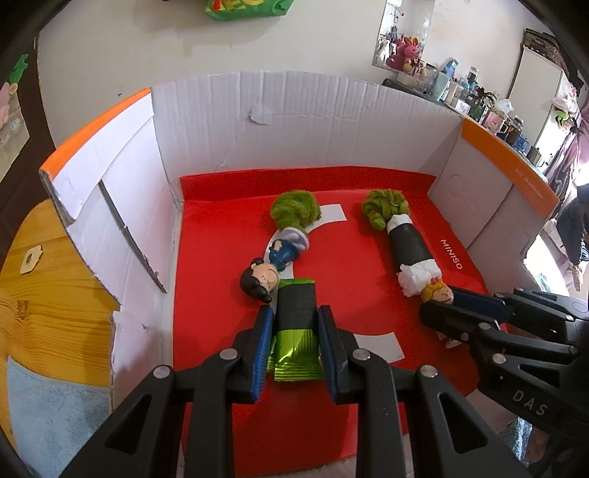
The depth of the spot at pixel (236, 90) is 11.8 centimetres.
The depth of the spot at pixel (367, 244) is 17.1 centimetres.
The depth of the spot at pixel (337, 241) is 17.0 centimetres.
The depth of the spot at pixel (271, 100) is 13.0 centimetres.
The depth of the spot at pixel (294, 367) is 10.1 centimetres.
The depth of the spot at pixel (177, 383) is 6.4 centimetres.
